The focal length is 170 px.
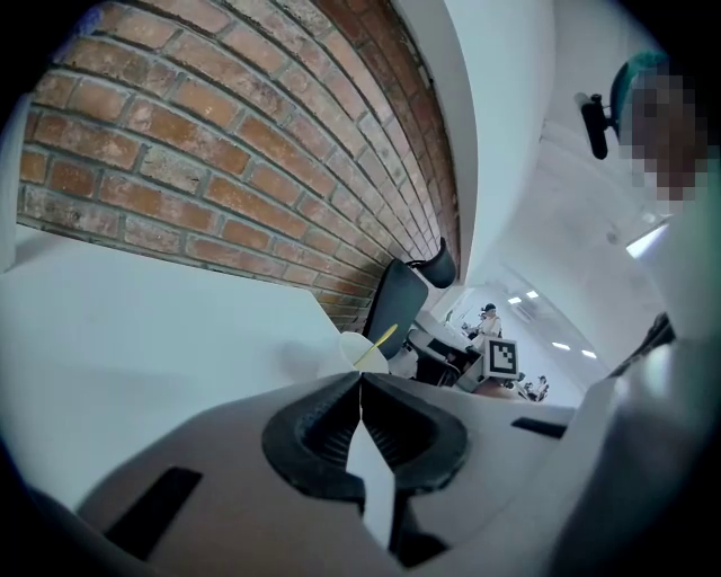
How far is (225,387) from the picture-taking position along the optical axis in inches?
7.07

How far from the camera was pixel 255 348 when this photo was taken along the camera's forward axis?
0.844 ft

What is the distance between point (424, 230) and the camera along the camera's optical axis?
80.6cm

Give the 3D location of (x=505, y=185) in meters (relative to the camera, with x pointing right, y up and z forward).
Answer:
(0.927, 0.660, 0.799)

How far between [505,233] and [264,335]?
3.418 meters

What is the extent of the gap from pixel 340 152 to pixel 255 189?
0.669 ft

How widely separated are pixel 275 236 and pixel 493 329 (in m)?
3.344

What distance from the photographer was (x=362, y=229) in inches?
20.98

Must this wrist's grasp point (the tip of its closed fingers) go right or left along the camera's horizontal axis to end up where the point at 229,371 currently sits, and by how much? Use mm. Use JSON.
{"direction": "left", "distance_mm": 200}

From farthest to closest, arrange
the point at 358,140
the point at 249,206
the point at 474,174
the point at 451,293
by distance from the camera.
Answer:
1. the point at 451,293
2. the point at 474,174
3. the point at 358,140
4. the point at 249,206

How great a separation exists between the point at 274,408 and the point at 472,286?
3.241 meters

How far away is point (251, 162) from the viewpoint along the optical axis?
0.774 ft

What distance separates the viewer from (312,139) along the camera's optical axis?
0.271 meters

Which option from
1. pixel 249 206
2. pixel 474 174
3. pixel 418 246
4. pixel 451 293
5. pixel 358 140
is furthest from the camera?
pixel 451 293

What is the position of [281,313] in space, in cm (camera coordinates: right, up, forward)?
(-18.1, -5.9, 36.6)

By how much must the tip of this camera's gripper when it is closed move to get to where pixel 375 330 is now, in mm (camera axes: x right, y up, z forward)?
(55, -123, 582)

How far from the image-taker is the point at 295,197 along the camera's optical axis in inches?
13.21

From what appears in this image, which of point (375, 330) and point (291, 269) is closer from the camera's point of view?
point (291, 269)

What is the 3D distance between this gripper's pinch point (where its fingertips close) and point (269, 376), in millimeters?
218

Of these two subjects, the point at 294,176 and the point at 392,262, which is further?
the point at 392,262

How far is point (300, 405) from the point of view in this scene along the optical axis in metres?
0.064

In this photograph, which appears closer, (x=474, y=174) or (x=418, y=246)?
(x=474, y=174)

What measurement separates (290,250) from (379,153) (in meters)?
0.348

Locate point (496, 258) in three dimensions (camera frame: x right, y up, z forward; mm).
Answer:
(2215, 483, 2339)

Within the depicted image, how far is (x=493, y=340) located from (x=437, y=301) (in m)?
2.615

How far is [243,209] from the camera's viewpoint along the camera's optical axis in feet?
0.921

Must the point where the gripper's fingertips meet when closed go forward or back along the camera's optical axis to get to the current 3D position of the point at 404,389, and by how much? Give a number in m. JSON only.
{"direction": "back", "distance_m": 0.029}
